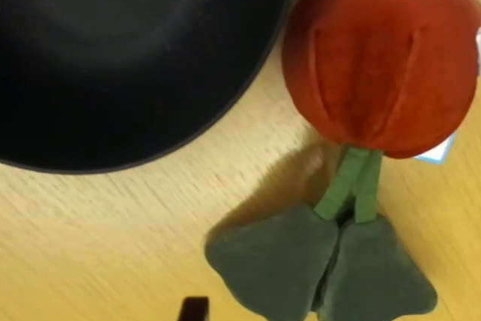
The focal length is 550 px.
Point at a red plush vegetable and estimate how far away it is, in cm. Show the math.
Pixel: (380, 53)
Edges: (285, 43), (478, 71)
Apparent size = sqrt((478 - 285)^2 + (71 - 43)^2) = 195 px
Actual size ≈ 7.8 cm
Distance = focal length * actual size / apparent size = 550 * 7.8 / 195 = 22.0 cm
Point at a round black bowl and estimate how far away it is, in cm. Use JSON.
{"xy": [67, 66], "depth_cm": 26.0}
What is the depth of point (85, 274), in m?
0.325
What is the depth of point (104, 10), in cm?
25.1
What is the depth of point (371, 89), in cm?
21.2
